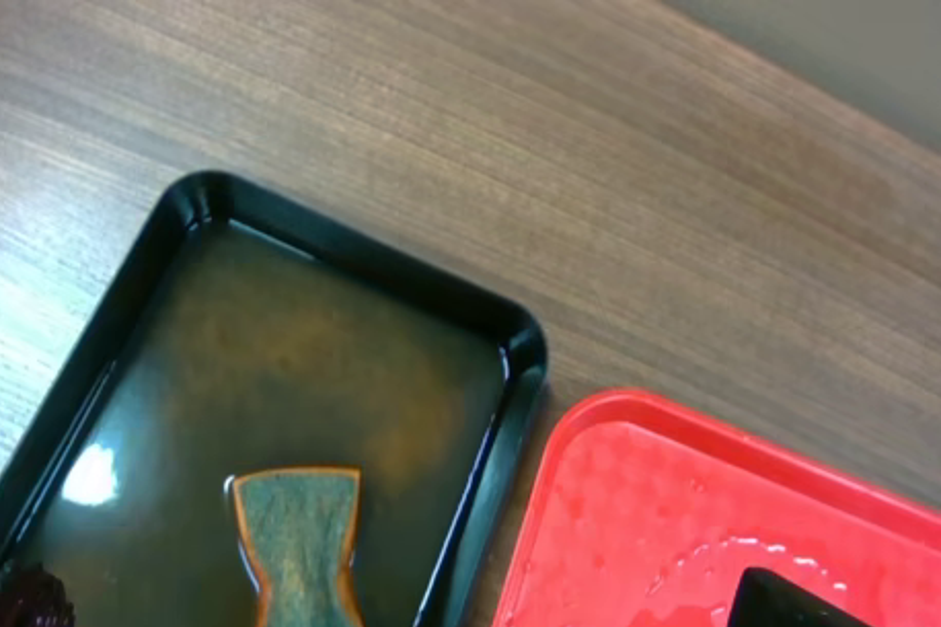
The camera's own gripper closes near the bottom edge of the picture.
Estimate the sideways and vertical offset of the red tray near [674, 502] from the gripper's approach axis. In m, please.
Right 0.142 m and down 0.139 m

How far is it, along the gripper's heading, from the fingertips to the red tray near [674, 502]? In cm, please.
20.8 cm

